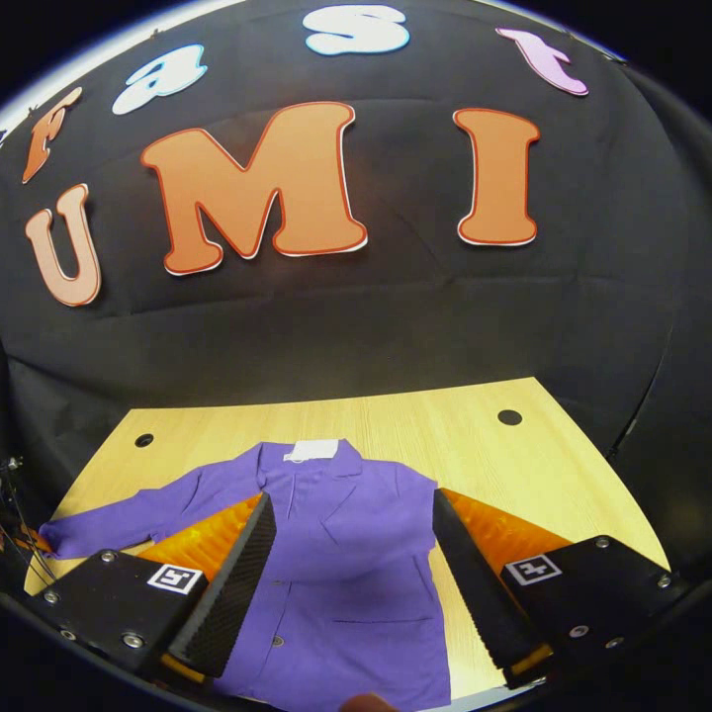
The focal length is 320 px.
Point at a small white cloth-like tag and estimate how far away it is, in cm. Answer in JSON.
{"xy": [311, 448], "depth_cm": 57.9}
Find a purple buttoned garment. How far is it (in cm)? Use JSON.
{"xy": [360, 606], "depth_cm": 27.6}
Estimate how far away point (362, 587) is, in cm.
30.5
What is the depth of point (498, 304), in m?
0.56
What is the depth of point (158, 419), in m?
0.72
